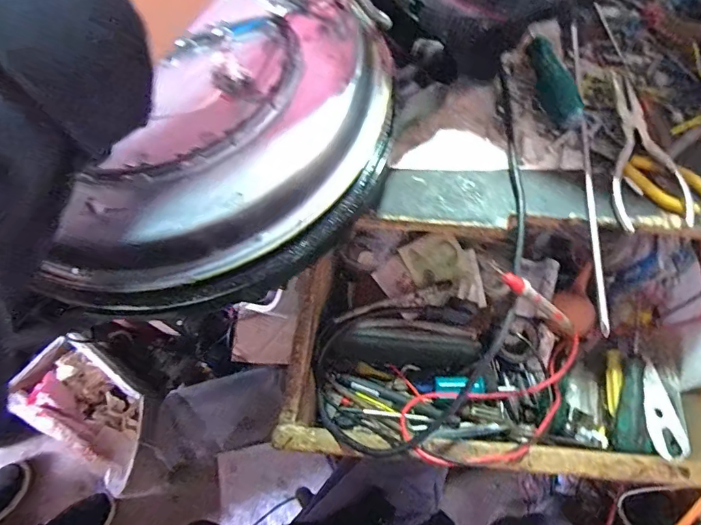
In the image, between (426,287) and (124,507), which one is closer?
(426,287)

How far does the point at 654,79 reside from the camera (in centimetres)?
40.6

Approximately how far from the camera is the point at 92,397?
39.66 inches

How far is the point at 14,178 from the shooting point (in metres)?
0.229

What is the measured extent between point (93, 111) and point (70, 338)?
91.8 centimetres

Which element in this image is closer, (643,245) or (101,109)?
(101,109)

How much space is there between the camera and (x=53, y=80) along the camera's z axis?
215 millimetres

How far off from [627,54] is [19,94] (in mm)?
475

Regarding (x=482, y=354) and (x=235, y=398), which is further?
(x=235, y=398)

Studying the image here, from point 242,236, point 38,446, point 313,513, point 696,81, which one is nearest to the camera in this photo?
point 242,236

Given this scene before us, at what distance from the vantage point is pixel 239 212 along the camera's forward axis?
293mm

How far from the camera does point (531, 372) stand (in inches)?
18.73

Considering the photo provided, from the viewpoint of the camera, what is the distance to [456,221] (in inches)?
14.31

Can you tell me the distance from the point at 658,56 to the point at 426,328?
1.127ft

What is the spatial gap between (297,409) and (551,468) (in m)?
0.218

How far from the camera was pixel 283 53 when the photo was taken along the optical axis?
0.330 meters

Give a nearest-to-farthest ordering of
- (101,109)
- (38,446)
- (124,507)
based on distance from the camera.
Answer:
(101,109), (124,507), (38,446)

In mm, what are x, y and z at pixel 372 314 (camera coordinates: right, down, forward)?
(24, 53, 465)

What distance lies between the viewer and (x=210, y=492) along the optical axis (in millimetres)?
1025

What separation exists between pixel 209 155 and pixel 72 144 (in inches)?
3.18

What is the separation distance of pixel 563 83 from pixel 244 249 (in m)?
0.305

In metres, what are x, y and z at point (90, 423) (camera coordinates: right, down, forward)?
(-0.517, 0.324, 0.965)

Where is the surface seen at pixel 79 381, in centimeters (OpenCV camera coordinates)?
(-56.1, 24.9, 100.6)
